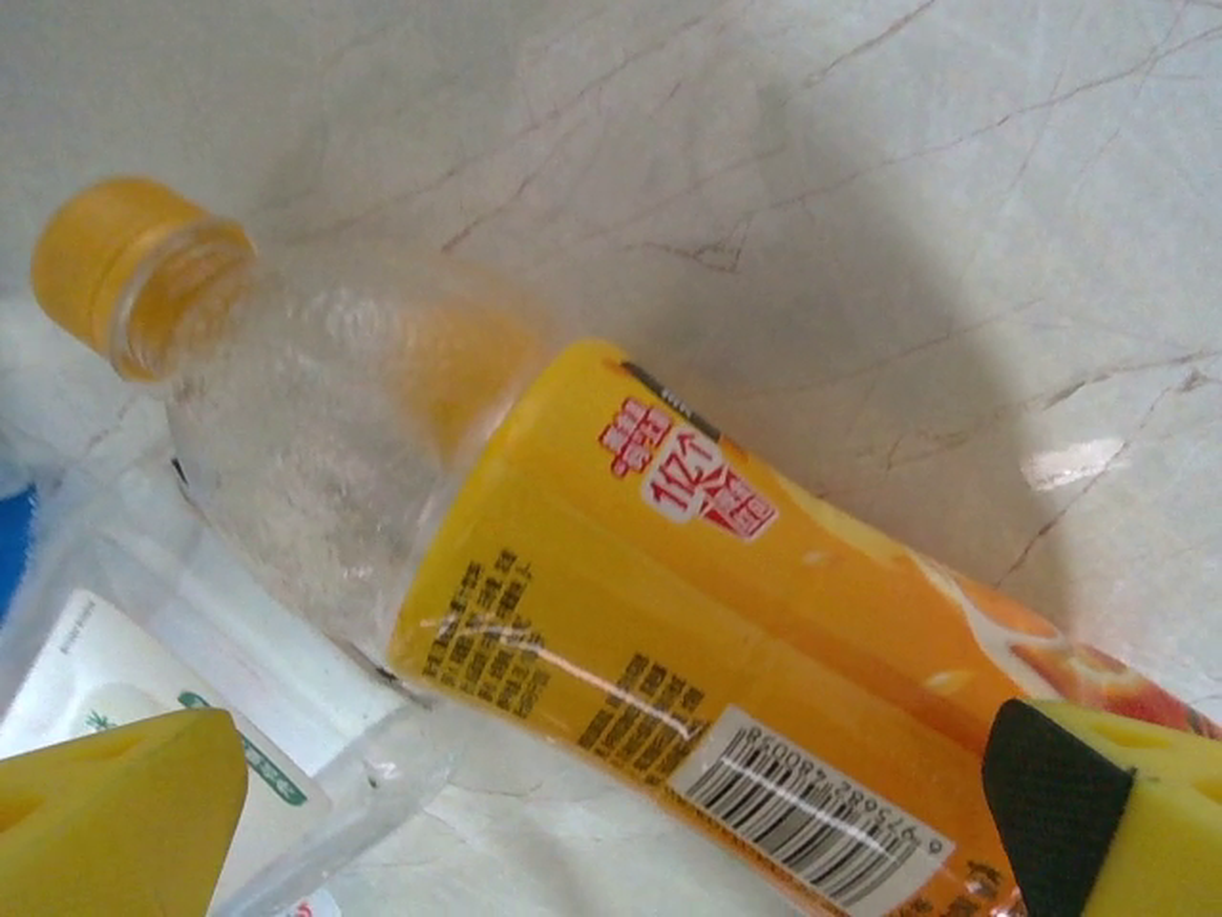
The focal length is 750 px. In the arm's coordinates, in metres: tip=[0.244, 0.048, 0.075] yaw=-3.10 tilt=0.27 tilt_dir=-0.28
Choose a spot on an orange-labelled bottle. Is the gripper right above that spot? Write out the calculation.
Orange-labelled bottle: at (632, 612)
Spot straight below the gripper: (629, 701)
Offset right in the picture: about -0.001 m
Offset up in the picture: about 0.012 m
Picture right, in the arm's axes = (cos(yaw), sin(yaw)) = (cos(-3.10), sin(-3.10)) = (-0.999, -0.042)
Picture up, in the arm's axes = (-sin(yaw), cos(yaw)) = (0.042, -0.999)
Move = offset right * picture right + offset up * picture up = -0.001 * (-0.999, -0.042) + 0.012 * (0.042, -0.999) = (0.002, -0.012) m
Goal = tip + move = (0.244, 0.048) + (0.002, -0.012) = (0.246, 0.036) m
Distance to move = sqrt(0.002^2 + (-0.012)^2) = 0.012 m
Lined up (within 0.02 m)? 0.012 < 0.02, so yes
